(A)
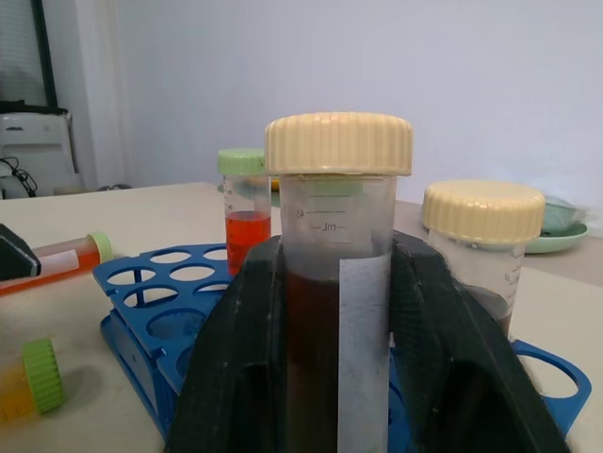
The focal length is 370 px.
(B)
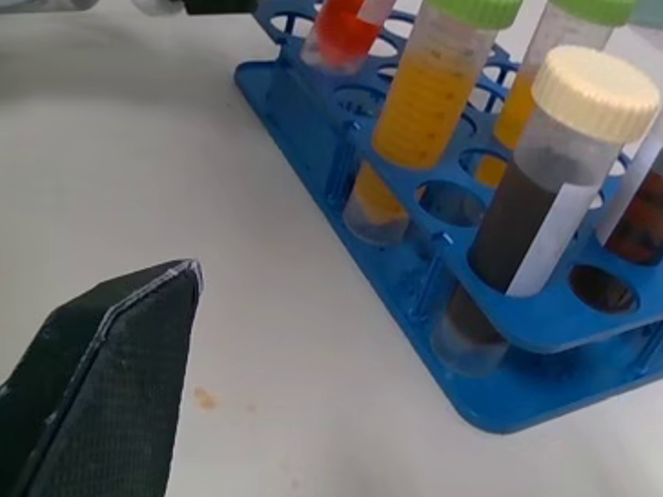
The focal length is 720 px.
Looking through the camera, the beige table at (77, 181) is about 29.4 cm away.
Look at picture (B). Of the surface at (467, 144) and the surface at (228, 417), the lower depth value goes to the surface at (228, 417).
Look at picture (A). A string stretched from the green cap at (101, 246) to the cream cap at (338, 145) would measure 34.1 cm.
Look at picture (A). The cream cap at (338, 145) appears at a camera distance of 7.0 cm.
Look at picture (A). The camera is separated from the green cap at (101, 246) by 35.0 cm.
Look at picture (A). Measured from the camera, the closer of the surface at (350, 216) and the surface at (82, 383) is the surface at (350, 216).
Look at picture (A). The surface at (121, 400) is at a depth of 18.6 cm.
